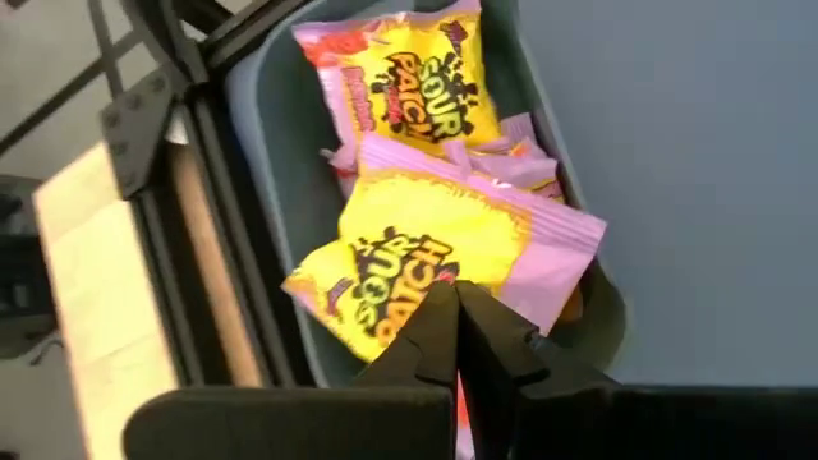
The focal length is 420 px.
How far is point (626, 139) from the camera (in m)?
0.167
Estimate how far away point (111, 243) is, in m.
0.269
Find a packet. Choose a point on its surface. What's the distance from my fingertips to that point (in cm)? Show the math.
Where the fingertips would meet: pixel (450, 306), depth ≈ 11.0 cm
Packet: pixel (396, 61), depth ≈ 14.8 cm
Ahead = object depth - fingertip depth = 14.8 - 11.0 = 3.8 cm
Right of the fingertips ≈ -1.6 cm
Down from the fingertips ≈ -8.0 cm
Straight-line distance = sqrt(ahead^2 + right^2 + down^2) = sqrt(3.8^2 + (-1.6)^2 + (-8.0)^2) = 9.0 cm
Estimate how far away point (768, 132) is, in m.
0.151
